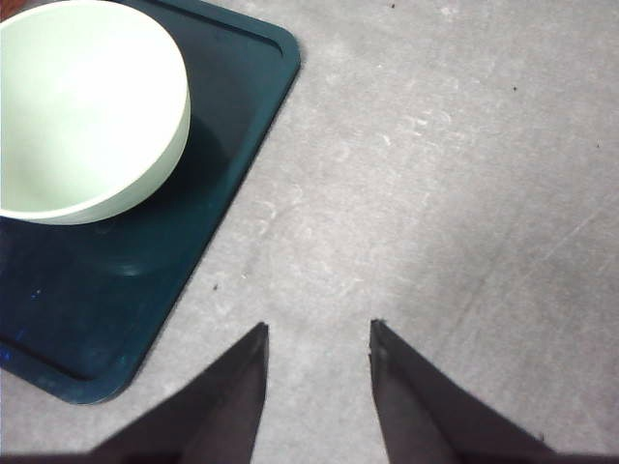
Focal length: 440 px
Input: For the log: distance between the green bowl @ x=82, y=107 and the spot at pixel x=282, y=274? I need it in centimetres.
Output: 16 cm
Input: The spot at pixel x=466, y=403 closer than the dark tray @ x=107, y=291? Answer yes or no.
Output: yes
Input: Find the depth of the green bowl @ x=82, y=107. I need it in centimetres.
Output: 28 cm
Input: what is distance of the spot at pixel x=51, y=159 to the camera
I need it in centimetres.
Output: 26 cm
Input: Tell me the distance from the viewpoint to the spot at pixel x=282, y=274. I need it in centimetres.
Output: 26 cm
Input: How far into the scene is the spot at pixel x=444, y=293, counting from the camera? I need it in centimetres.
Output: 26 cm
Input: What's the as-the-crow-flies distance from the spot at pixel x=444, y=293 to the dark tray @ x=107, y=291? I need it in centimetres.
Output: 20 cm
